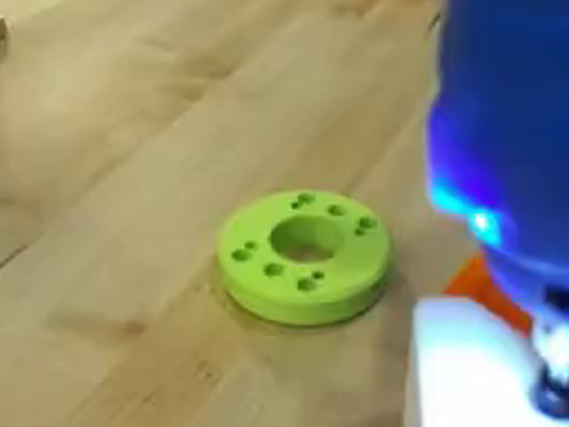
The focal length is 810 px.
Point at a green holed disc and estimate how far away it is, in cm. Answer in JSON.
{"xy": [305, 243], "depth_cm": 42.7}
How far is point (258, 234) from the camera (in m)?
0.412
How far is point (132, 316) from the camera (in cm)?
38.7
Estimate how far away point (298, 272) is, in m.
0.389
